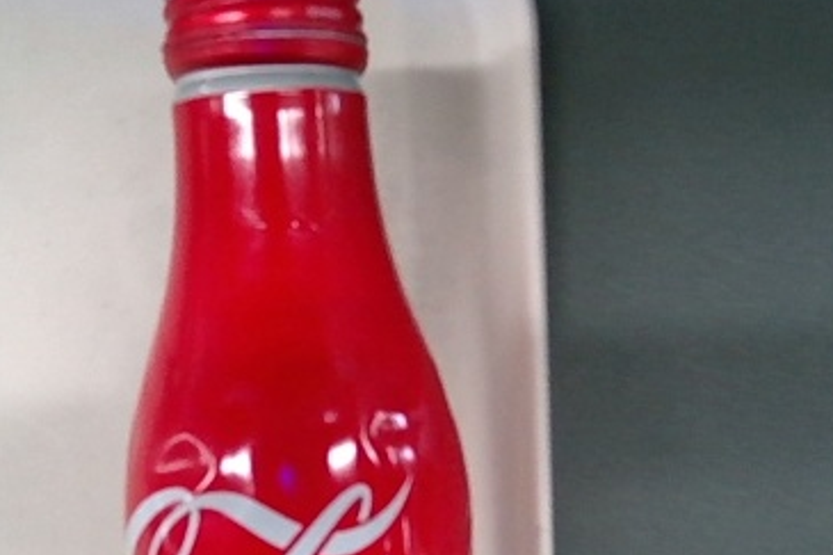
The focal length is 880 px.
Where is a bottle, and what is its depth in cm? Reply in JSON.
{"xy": [297, 483], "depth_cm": 10.9}
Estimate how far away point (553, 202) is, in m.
0.181
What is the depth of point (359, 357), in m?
0.113
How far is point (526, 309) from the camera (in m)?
0.179
